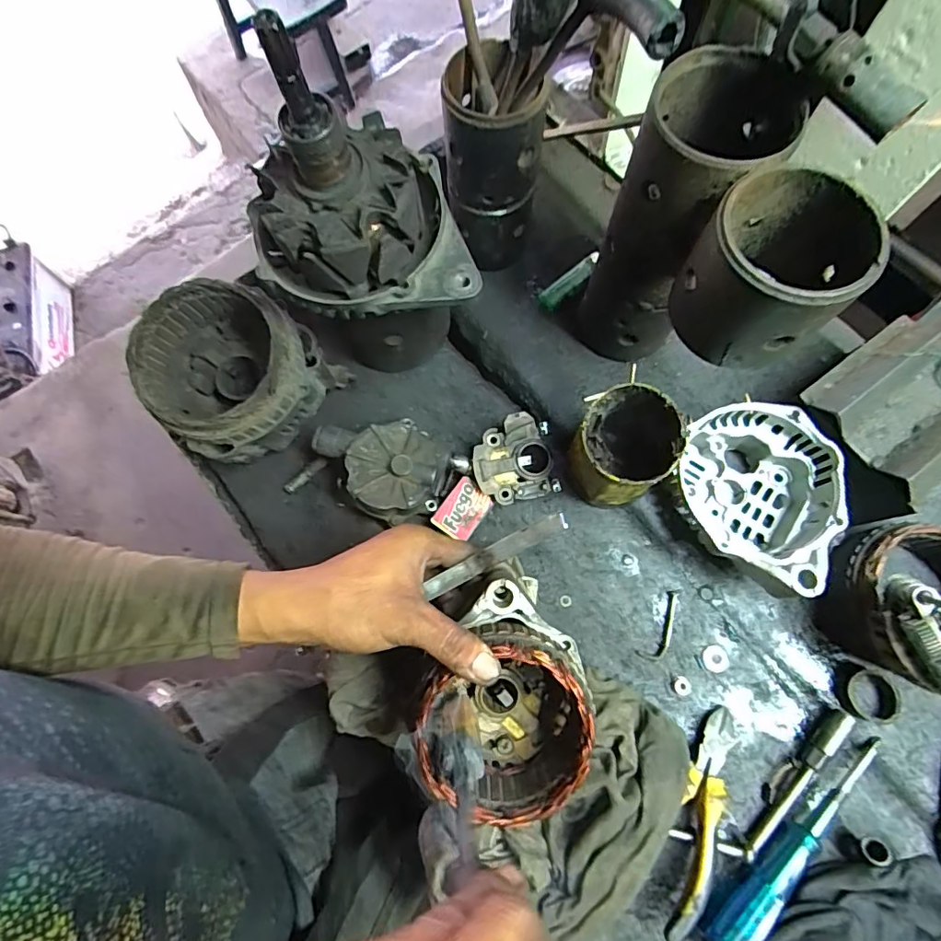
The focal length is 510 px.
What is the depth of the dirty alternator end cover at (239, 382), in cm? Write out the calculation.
Endpoints: (154, 300), (296, 437)
Physical size ≈ 17.2 cm
Apparent size = √((296 − 154)² + (437 − 300)²) = 197 px
Distance from the camera = focal length × physical size / apparent size = 510 × 17.2 / 197 = 44.5 cm
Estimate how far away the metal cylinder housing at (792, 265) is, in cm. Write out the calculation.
Endpoints: (680, 340), (859, 189)
Physical size ≈ 13.7 cm
Apparent size = √((859 − 680)² + (340 − 189)²) = 234 px
Distance from the camera = focal length × physical size / apparent size = 510 × 13.7 / 234 = 29.9 cm
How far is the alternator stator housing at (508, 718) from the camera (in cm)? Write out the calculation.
Endpoints: (503, 576), (503, 826)
Physical size ≈ 17.2 cm
Apparent size = 826 − 576 = 250 px
Distance from the camera = focal length × physical size / apparent size = 510 × 17.2 / 250 = 35.1 cm
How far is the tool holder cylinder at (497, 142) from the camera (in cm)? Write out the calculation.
Endpoints: (492, 38), (492, 271)
Physical size ≈ 20.7 cm
Apparent size = 271 − 38 = 233 px
Distance from the camera = focal length × physical size / apparent size = 510 × 20.7 / 233 = 45.3 cm
